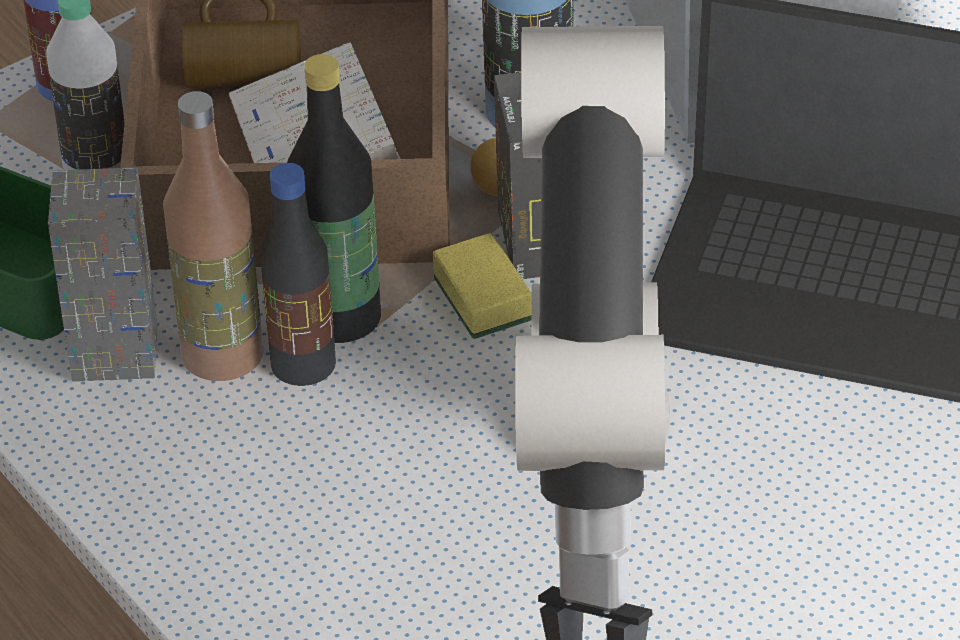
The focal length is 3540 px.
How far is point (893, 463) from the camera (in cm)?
313.2
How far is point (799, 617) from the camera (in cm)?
300.5
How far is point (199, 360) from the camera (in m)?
3.22
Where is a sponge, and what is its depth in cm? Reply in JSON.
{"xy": [482, 285], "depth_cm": 326.1}
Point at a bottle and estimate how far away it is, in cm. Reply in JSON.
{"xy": [85, 90], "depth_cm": 335.1}
